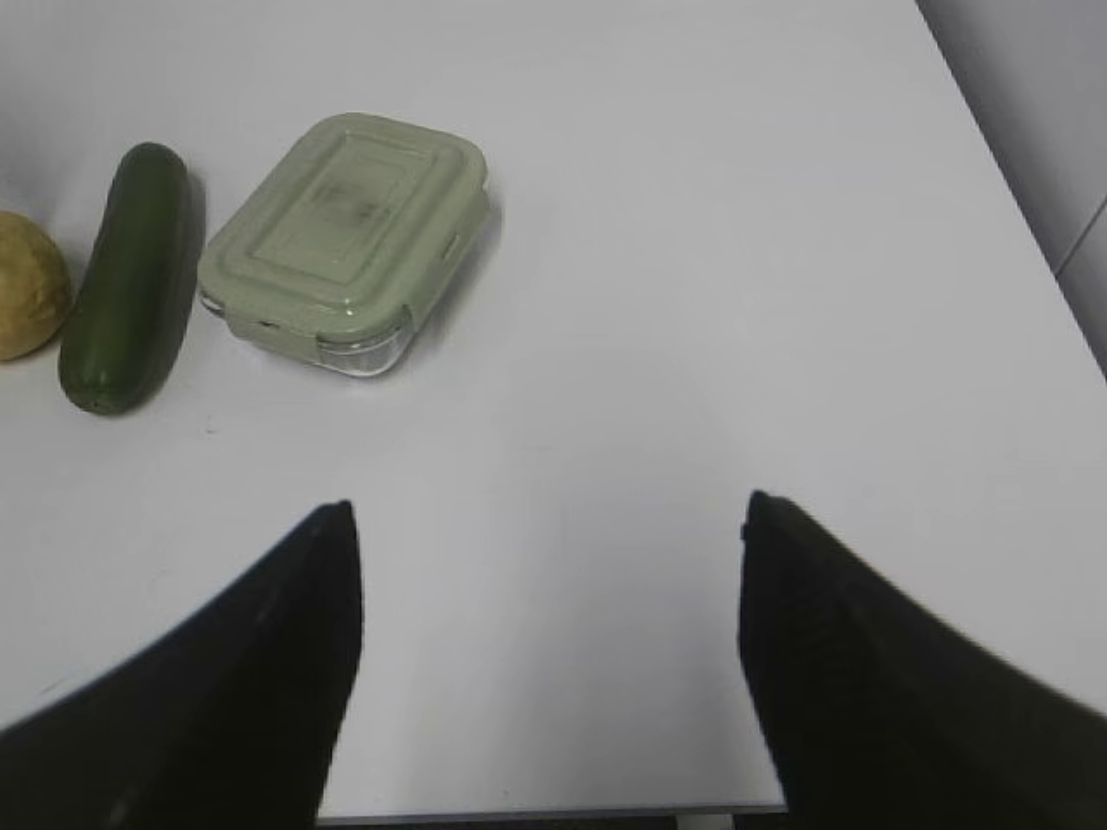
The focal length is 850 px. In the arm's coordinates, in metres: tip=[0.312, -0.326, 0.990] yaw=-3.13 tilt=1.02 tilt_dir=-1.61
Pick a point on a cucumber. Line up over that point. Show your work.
Cucumber: pixel (125, 327)
Spot straight below the gripper: (491, 809)
Error right in the picture ≈ -0.178 m
Error up in the picture ≈ 0.207 m
Picture right, in the arm's axes = (cos(yaw), sin(yaw)) = (cos(-3.13), sin(-3.13)) = (-1.000, -0.012)
Picture up, in the arm's axes = (-sin(yaw), cos(yaw)) = (0.012, -1.000)
Move = error right × picture right + error up × picture up = -0.178 × (-1.000, -0.012) + 0.207 × (0.012, -1.000) = (0.180, -0.205) m
New position = tip + move = (0.312, -0.326) + (0.180, -0.205) = (0.492, -0.531) m
Distance to move = √(0.180² + (-0.205)²) = 0.273 m
Lined up before moving (within 0.02 m)? 0.273 ≥ 0.02, so no
